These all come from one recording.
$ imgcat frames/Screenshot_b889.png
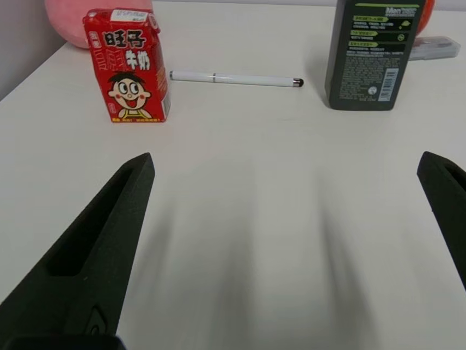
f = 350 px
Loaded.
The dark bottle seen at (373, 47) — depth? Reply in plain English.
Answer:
The camera sees the dark bottle seen at (373, 47) at a depth of 28.0 cm.
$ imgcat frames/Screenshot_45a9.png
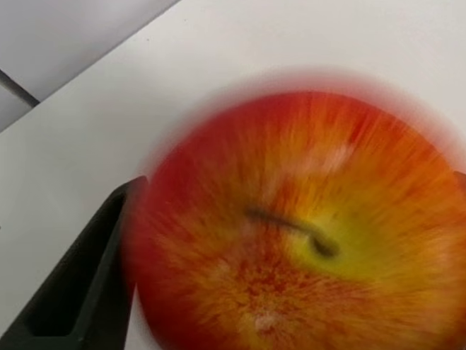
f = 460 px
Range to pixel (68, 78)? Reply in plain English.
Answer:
Along the camera's viewing axis, pixel (68, 78) is 21.5 cm out.
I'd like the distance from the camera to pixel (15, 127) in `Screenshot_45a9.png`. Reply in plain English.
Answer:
The depth of pixel (15, 127) in `Screenshot_45a9.png` is 21.0 cm.
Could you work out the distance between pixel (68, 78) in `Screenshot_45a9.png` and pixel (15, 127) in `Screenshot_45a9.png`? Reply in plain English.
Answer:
The 3D distance between pixel (68, 78) in `Screenshot_45a9.png` and pixel (15, 127) in `Screenshot_45a9.png` comes to 3.2 cm.
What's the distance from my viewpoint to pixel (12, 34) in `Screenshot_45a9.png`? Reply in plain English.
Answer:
The distance between the lens and pixel (12, 34) in `Screenshot_45a9.png` is 18.2 cm.
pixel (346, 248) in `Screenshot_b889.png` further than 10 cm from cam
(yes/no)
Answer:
yes
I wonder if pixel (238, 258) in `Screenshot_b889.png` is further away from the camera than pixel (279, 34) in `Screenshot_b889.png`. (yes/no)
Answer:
no
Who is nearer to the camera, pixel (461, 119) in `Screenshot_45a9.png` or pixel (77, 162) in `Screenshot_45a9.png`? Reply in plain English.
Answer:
In the depth comparison of pixel (461, 119) in `Screenshot_45a9.png` and pixel (77, 162) in `Screenshot_45a9.png`, the closer one is pixel (461, 119) in `Screenshot_45a9.png`.
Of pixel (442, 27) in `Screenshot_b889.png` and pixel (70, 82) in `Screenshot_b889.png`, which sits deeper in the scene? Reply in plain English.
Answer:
Measured from the camera, the farther of pixel (442, 27) in `Screenshot_b889.png` and pixel (70, 82) in `Screenshot_b889.png` is pixel (442, 27) in `Screenshot_b889.png`.
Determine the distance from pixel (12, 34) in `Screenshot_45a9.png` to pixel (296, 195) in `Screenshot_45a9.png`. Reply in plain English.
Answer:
A straight line from pixel (12, 34) in `Screenshot_45a9.png` to pixel (296, 195) in `Screenshot_45a9.png` would be 15.0 cm long.
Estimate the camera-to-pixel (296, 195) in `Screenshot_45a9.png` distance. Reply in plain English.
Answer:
The camera is separated from pixel (296, 195) in `Screenshot_45a9.png` by 7.9 cm.
